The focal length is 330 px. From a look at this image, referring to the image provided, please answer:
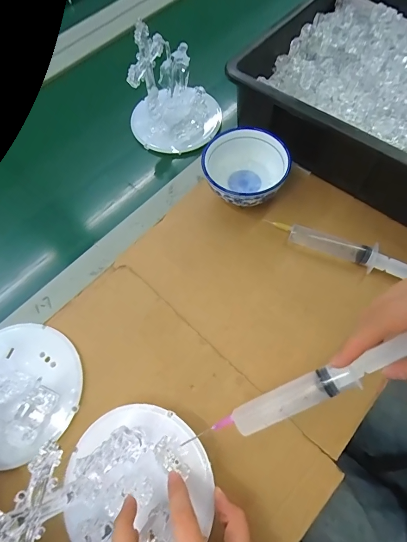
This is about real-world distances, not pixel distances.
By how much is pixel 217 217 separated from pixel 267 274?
3.69 inches

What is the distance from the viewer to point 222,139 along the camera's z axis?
1.303 feet

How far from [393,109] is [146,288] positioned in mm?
407

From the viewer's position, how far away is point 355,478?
0.39 meters

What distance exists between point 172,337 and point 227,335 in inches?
2.27

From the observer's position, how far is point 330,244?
0.37 meters

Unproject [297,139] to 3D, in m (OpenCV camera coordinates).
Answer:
(0.114, -0.158, 0.396)

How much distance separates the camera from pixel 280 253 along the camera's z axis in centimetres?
38.5

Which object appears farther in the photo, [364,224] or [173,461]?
[364,224]

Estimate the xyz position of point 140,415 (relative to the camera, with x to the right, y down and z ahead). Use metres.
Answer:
(-0.055, 0.127, 0.290)

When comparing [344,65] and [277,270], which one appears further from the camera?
[344,65]

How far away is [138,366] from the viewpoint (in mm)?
337

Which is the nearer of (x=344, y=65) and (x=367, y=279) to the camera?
(x=367, y=279)

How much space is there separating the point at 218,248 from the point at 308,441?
0.709 feet

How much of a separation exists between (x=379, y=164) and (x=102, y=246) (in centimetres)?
32.2

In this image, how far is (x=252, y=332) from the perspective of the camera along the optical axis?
342 millimetres

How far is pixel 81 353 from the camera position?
1.125 feet

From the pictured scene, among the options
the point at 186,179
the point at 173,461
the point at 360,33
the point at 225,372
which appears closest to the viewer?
the point at 173,461

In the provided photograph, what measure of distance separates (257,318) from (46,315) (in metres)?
0.23

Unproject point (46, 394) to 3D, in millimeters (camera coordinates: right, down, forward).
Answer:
(-150, 118, 318)

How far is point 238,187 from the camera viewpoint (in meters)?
0.41

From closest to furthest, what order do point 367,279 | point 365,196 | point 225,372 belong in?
1. point 225,372
2. point 367,279
3. point 365,196

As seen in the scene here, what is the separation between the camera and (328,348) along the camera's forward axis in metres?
0.33
